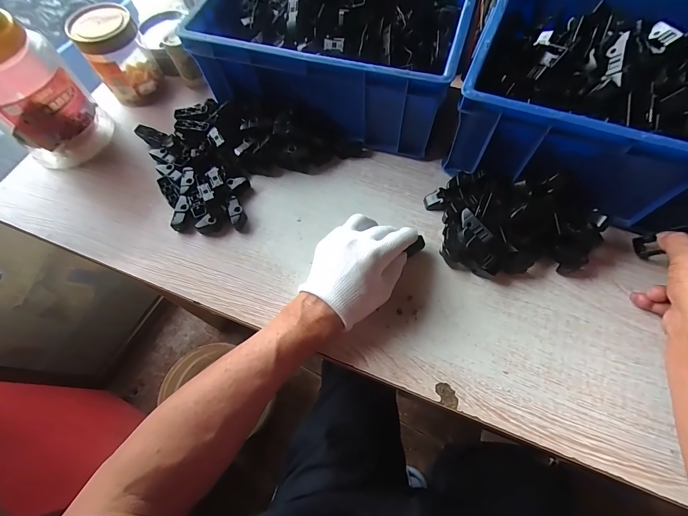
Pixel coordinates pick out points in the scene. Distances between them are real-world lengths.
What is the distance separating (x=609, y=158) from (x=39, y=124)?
2.188 ft

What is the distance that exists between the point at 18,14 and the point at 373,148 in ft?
4.473

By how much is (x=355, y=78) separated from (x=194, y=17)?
0.777 feet

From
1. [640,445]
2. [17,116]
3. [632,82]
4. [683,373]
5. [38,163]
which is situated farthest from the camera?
[38,163]

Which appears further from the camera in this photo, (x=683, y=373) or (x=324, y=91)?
(x=324, y=91)

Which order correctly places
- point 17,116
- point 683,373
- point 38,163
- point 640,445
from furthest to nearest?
point 38,163 > point 17,116 > point 640,445 > point 683,373

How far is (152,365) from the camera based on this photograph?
1.066m

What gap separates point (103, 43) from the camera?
1.618 feet

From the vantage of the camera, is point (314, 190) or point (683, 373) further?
point (314, 190)

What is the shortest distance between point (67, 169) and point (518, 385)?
0.651 m

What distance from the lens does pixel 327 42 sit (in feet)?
1.354

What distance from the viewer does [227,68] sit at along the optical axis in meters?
0.428

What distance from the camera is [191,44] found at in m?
0.415

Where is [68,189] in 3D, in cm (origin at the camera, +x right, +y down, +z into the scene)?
(-39.3, -9.8, 46.5)

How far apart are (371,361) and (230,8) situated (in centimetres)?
51.8

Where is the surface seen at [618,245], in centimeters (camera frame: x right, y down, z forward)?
(32.8, -1.5, 39.0)

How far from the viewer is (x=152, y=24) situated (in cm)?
53.5

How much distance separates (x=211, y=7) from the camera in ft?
1.475

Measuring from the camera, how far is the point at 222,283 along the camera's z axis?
0.395 m

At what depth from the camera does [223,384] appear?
0.985 ft

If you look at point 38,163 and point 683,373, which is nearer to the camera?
point 683,373

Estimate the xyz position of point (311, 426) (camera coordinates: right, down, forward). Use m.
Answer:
(-0.051, 0.264, 0.505)

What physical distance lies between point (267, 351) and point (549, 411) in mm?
286
